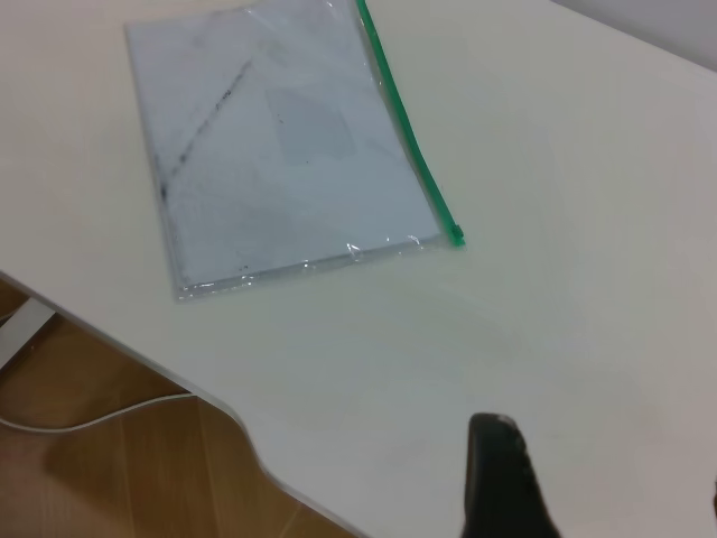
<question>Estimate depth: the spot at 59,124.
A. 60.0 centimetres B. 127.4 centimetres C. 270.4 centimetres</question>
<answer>A</answer>
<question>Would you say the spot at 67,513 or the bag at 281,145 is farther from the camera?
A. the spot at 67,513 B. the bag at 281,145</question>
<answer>A</answer>
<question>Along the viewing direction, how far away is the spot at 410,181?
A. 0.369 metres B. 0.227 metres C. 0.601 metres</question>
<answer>C</answer>
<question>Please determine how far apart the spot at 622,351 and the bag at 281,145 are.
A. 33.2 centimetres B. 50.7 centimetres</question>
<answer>A</answer>
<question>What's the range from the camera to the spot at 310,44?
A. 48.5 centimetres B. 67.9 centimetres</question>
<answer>B</answer>
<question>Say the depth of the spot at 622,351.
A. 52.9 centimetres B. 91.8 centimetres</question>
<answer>A</answer>
